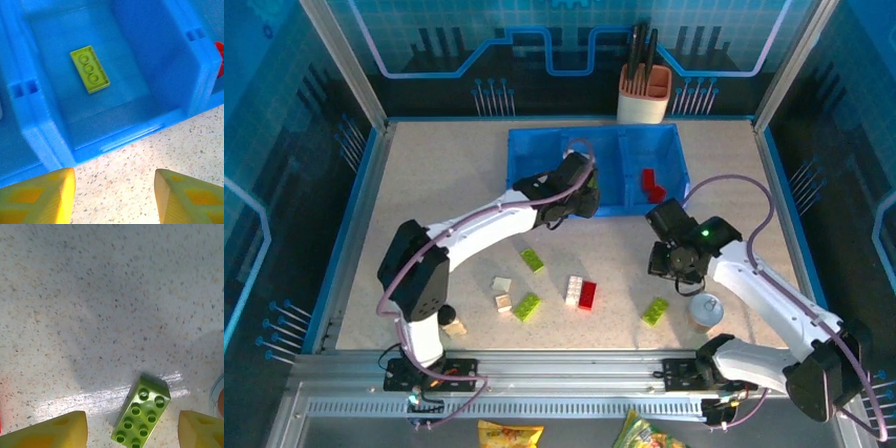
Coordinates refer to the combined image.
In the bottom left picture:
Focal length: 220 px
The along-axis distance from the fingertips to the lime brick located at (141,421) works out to 0.079 meters.
